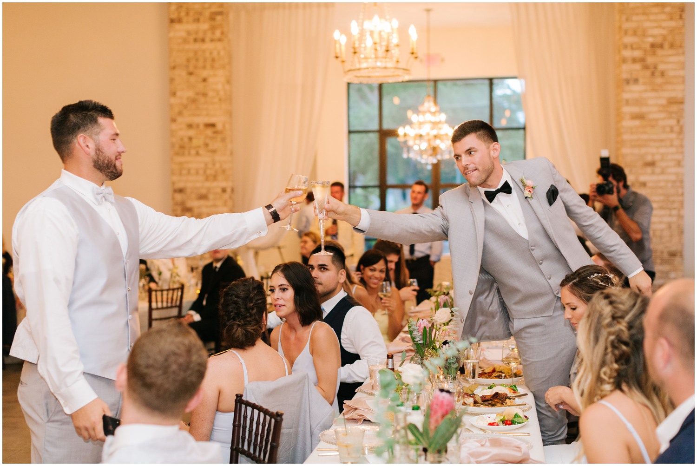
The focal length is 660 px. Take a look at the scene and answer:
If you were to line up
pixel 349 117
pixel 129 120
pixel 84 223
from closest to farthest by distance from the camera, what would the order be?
pixel 84 223
pixel 129 120
pixel 349 117

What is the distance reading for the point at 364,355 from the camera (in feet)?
11.3

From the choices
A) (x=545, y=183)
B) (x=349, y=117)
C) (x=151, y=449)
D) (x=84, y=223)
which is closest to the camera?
(x=151, y=449)

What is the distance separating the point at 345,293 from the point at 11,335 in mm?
4185

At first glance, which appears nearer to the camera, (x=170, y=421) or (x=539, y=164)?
(x=170, y=421)

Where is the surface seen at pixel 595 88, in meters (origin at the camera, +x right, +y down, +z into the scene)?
(2.90, -1.69, 7.73)

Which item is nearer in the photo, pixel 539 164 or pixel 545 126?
pixel 539 164

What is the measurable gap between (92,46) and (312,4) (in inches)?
107

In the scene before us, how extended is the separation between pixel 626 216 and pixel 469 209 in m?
2.97

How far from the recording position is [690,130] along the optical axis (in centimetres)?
708

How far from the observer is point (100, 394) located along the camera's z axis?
2324 mm

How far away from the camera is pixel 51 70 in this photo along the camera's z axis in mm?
7887

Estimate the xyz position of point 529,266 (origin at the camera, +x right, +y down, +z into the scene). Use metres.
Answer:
(0.87, 0.16, 3.17)

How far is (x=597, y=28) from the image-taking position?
771cm

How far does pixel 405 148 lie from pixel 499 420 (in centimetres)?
876

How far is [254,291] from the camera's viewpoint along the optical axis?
2787mm

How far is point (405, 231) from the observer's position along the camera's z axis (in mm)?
3152

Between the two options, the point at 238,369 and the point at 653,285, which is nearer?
the point at 238,369

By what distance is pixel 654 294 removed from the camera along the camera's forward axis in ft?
5.09

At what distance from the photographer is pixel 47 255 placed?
2193 mm

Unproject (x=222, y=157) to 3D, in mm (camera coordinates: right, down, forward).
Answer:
(-1551, -931, 8117)

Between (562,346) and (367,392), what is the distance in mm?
1047

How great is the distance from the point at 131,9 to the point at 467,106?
6318 millimetres
